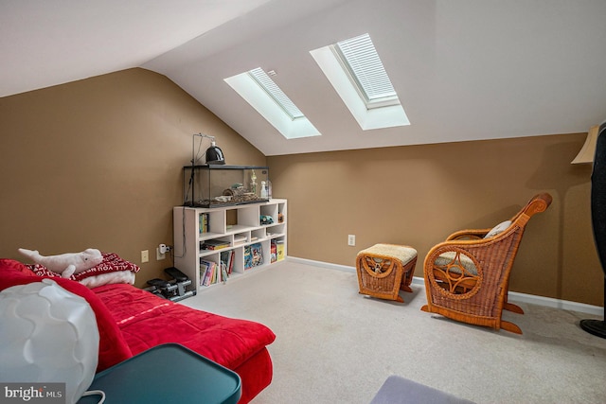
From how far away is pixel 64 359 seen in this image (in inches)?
23.9

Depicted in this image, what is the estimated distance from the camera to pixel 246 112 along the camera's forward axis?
3.56 metres

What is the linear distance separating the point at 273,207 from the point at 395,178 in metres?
1.67

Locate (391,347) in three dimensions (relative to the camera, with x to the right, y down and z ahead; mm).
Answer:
(613, 1010, 2125)

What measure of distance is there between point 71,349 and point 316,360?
1.63 metres

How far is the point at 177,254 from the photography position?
329cm

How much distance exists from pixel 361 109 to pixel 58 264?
300cm

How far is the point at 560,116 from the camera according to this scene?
8.29 ft

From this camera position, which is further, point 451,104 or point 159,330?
point 451,104

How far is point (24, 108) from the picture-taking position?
2229 millimetres

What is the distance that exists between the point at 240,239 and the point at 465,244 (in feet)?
7.87

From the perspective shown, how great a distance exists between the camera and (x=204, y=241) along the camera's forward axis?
11.6 ft

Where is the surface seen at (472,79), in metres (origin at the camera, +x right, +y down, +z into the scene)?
(1.32, -0.96, 2.38)

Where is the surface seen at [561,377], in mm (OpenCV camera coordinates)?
(1512, 1028, 1791)

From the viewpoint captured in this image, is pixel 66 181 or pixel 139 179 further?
pixel 139 179

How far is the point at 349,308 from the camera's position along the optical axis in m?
2.76

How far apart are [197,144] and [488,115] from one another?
9.80 feet

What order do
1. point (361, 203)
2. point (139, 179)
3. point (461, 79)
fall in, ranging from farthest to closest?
point (361, 203) → point (139, 179) → point (461, 79)

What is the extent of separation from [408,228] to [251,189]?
1.95m

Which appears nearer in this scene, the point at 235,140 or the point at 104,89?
the point at 104,89

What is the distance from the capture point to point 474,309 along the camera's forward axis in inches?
94.2

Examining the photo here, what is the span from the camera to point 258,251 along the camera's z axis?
159 inches

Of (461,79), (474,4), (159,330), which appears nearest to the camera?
(159,330)
